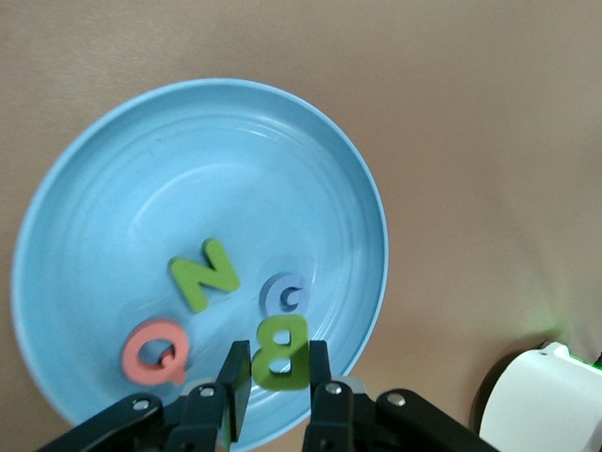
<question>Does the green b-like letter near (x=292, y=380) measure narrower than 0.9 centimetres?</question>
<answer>No.</answer>
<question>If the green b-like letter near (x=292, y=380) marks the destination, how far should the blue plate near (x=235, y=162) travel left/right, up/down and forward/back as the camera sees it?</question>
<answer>Right by 3.3 centimetres, then down by 9.9 centimetres, then back by 5.6 centimetres.</answer>
